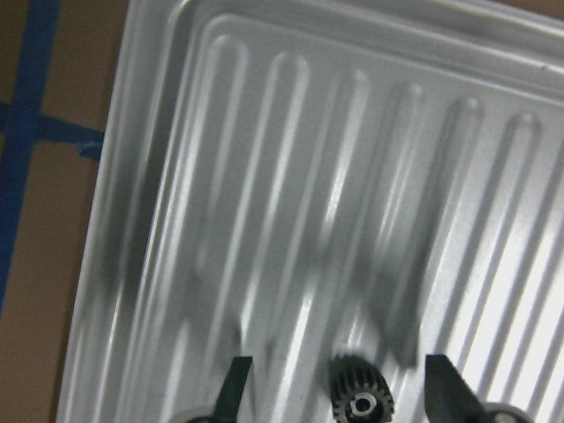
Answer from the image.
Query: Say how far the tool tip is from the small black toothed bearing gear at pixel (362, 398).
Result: 1.1 cm.
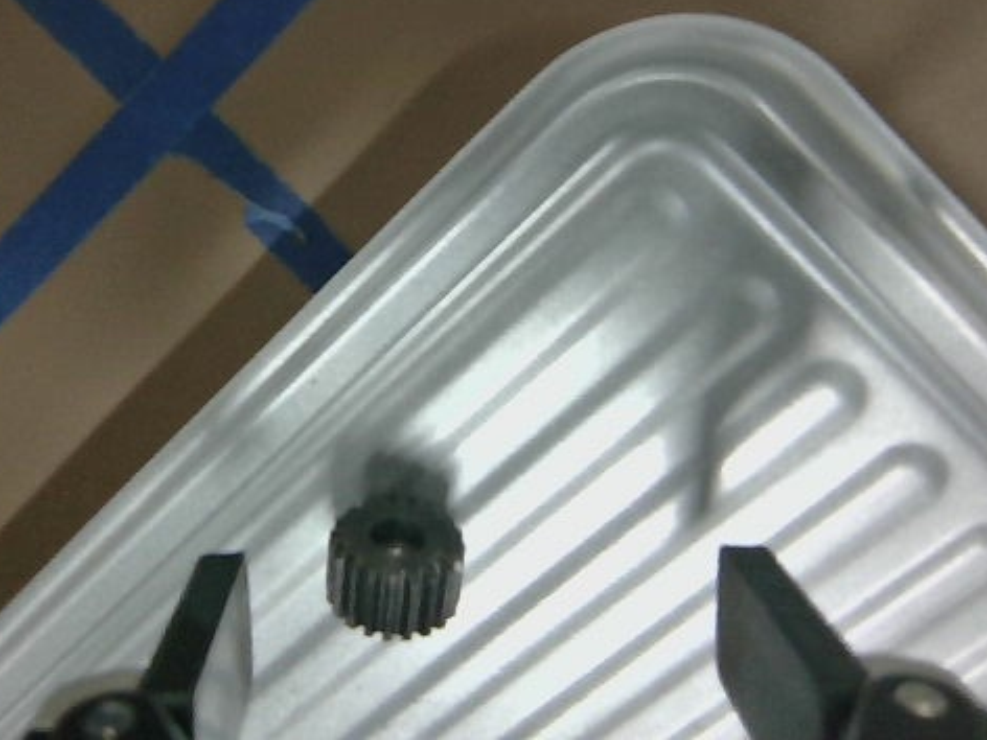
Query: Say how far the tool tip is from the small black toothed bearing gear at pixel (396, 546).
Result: 1.7 cm.
